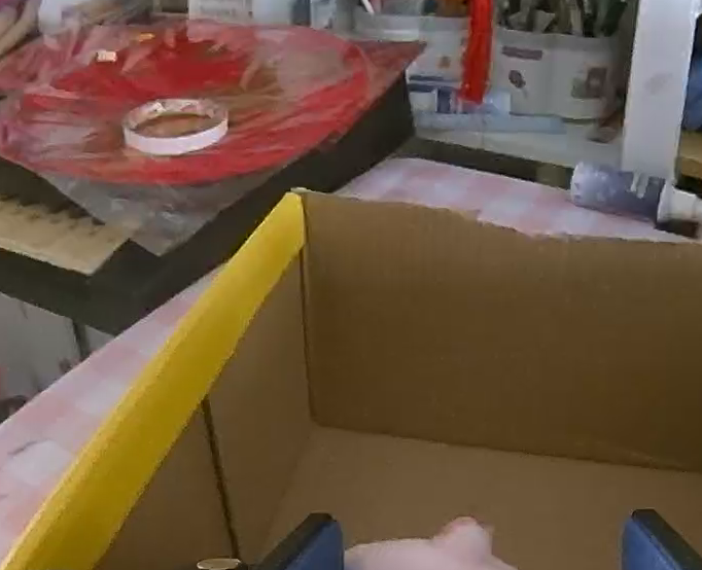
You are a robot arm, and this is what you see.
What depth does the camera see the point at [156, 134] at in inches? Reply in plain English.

Depth: 21.6 inches.

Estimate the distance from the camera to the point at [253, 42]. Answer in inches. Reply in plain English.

About 27.6 inches from the camera.

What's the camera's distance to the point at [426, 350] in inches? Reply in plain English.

12.4 inches from the camera.

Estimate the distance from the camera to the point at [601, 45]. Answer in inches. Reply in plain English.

The point at [601, 45] sits about 27.1 inches away.

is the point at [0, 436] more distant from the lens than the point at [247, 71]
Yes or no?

no

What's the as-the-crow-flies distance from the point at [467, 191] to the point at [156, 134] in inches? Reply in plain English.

9.5 inches or so.

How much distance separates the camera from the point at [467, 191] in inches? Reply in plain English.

Looks like 23.3 inches.

